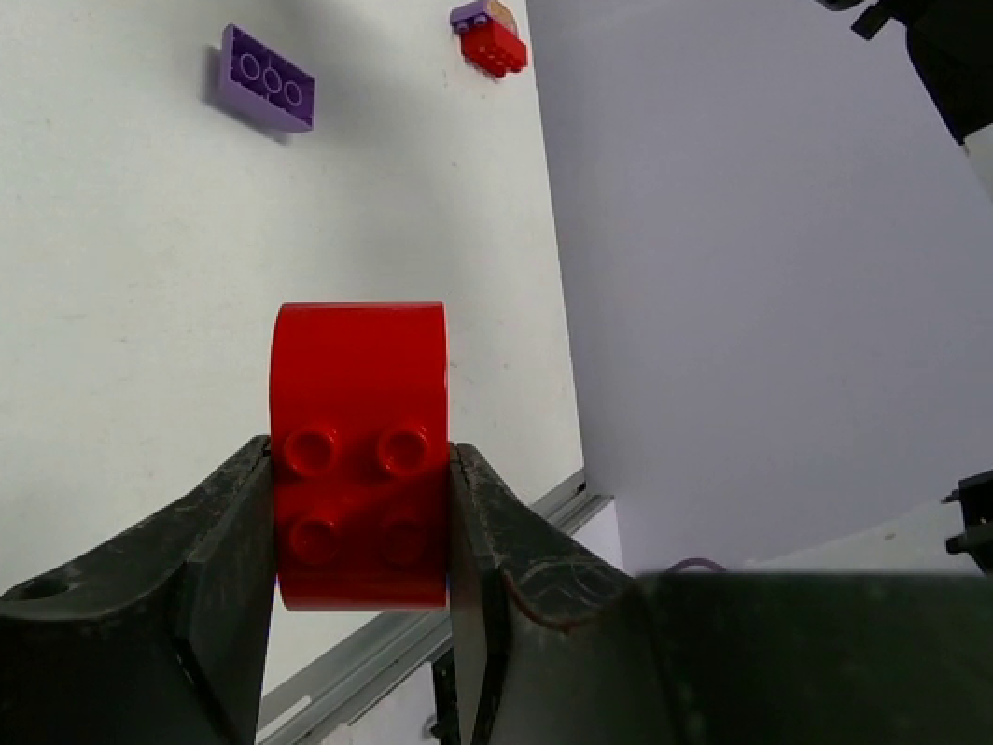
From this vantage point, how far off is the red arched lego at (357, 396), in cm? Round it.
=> 13 cm.
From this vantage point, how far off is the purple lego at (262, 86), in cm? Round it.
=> 38 cm.
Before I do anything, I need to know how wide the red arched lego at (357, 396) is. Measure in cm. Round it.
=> 3 cm.
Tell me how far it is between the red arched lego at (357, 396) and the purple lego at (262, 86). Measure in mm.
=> 304 mm.
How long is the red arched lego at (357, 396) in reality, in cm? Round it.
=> 6 cm.
